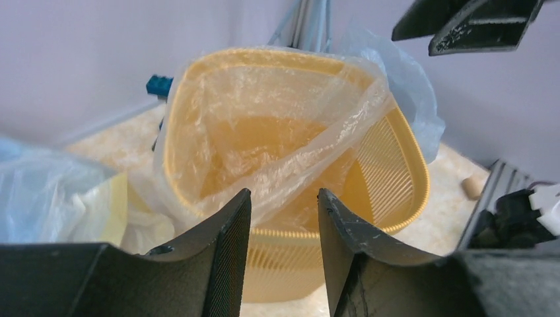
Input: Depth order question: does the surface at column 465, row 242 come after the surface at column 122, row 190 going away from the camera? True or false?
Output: True.
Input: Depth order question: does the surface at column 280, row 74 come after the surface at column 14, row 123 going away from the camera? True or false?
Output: False.
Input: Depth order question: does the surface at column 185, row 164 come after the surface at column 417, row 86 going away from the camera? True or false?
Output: False.
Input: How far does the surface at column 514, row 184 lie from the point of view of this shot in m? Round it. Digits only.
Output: 0.72
